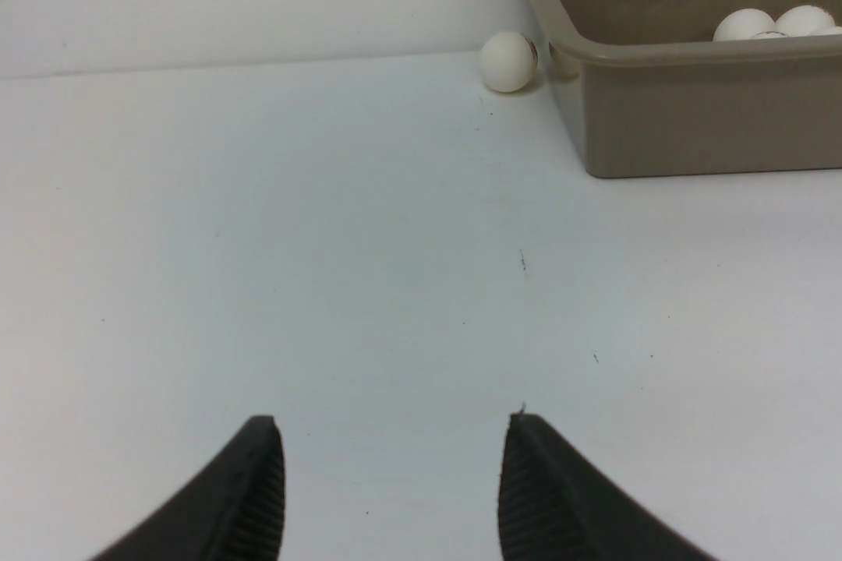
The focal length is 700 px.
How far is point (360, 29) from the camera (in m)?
0.564
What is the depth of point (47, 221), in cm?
42.2
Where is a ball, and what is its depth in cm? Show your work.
Pixel: (507, 61)
Endpoints: (509, 31), (509, 93)
Size in pixels = 93 - 31 = 62 px
Real size: about 4.2 cm
Depth = focal length * real size / size in pixels = 700 * 4.2 / 62 = 47.4 cm
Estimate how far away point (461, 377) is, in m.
0.315
